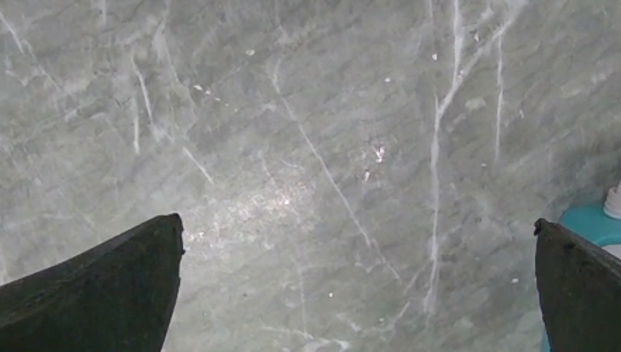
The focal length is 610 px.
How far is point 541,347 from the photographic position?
1.058ft

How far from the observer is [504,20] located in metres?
0.257

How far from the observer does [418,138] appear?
27.5 cm

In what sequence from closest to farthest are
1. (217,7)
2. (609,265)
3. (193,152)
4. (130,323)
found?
(609,265)
(130,323)
(217,7)
(193,152)

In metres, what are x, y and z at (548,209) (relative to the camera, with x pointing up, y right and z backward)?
(-0.017, 0.119, -0.292)

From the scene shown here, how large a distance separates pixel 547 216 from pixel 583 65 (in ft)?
0.251

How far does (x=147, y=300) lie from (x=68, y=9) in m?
0.159

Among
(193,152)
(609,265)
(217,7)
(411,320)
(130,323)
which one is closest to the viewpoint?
(609,265)

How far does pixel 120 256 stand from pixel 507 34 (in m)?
0.201

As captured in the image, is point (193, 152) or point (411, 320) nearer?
point (193, 152)

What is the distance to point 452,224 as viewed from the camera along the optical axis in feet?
0.959

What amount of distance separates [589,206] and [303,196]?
142 mm

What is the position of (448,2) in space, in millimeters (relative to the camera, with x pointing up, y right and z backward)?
(74, 59, -253)

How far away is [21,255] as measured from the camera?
0.946 feet

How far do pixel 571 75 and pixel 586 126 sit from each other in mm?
27

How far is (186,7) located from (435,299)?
0.183 metres

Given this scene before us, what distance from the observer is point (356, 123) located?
271 mm

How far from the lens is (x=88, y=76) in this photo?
0.850ft

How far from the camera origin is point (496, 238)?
29.6cm

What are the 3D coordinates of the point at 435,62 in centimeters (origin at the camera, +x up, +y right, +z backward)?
(5.0, 5.6, -26.2)

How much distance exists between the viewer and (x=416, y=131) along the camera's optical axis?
0.274 meters

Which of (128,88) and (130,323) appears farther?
(128,88)

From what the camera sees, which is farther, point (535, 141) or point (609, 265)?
point (535, 141)
